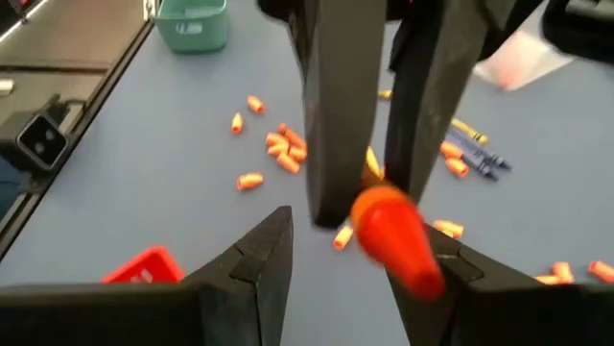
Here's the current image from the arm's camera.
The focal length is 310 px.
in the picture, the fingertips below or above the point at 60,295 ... above
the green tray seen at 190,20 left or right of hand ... left
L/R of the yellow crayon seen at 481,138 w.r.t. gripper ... right
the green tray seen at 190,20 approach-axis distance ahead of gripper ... 36.8 centimetres
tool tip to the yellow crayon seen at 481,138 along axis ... 25.6 centimetres
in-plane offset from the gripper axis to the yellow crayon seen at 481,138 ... 19.2 centimetres to the right / 3.5 centimetres down
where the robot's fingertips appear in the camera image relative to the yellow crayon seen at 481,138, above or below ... below
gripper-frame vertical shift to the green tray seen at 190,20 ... 10.0 centimetres up
